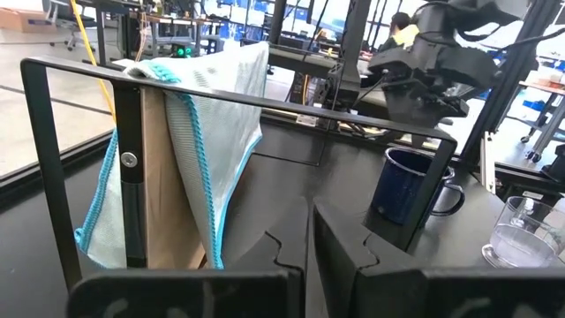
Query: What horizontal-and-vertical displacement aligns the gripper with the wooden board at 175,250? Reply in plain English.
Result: Go 8.5 cm to the left and 6.8 cm down.
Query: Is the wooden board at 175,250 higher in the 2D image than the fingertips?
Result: No.
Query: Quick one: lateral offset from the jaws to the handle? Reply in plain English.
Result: It comes to 24.5 cm to the right.
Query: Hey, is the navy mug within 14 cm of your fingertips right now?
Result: No
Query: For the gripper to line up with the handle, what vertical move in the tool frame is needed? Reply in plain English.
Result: It's 18.7 cm down.
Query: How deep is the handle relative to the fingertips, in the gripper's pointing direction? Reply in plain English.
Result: 32.1 cm along the approach axis.
